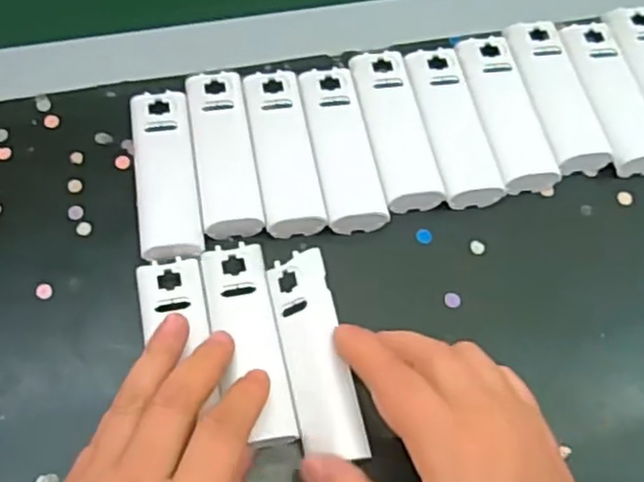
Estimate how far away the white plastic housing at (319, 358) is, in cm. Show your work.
Endpoints: (294, 251), (346, 460)
True size ≈ 10.5 cm
Size in pixels = √((346 − 294)² + (460 − 251)²) = 215 px
Focal length ≈ 710 px
Distance = focal length × true size ÷ size in pixels = 710 × 10.5 ÷ 215 = 34.7 cm
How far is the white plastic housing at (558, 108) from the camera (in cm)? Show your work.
Endpoints: (527, 23), (592, 175)
True size ≈ 9.9 cm
Size in pixels = √((592 − 527)² + (175 − 23)²) = 165 px
Distance = focal length × true size ÷ size in pixels = 710 × 9.9 ÷ 165 = 42.6 cm
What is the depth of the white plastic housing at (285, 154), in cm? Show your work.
Endpoints: (273, 71), (299, 236)
True size ≈ 9.5 cm
Size in pixels = √((299 − 273)² + (236 − 71)²) = 167 px
Distance = focal length × true size ÷ size in pixels = 710 × 9.5 ÷ 167 = 40.4 cm
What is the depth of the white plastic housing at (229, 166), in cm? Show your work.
Endpoints: (210, 73), (235, 238)
True size ≈ 9.4 cm
Size in pixels = √((235 − 210)² + (238 − 73)²) = 167 px
Distance = focal length × true size ÷ size in pixels = 710 × 9.4 ÷ 167 = 40.0 cm
